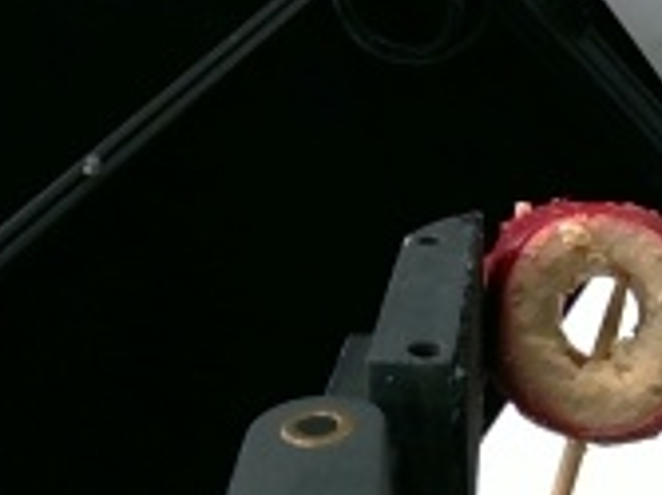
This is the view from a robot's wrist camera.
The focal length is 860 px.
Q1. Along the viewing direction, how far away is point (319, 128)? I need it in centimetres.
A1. Depth: 136.8 centimetres.

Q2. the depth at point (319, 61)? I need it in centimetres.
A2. Around 138.4 centimetres.

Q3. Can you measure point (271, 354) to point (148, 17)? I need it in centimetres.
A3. About 51.5 centimetres.

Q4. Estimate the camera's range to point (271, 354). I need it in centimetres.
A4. About 130.0 centimetres from the camera.

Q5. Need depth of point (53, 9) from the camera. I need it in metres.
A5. I'd say 1.275 metres.

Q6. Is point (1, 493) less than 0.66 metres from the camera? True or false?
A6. False.

